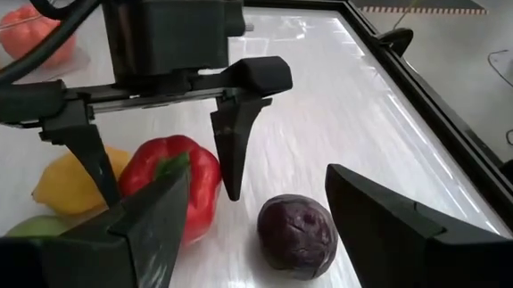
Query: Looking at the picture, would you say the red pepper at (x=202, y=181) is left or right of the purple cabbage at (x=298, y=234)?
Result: left
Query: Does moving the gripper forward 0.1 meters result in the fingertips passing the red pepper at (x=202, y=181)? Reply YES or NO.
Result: YES
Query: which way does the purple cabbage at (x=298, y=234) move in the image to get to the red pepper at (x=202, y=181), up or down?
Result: up
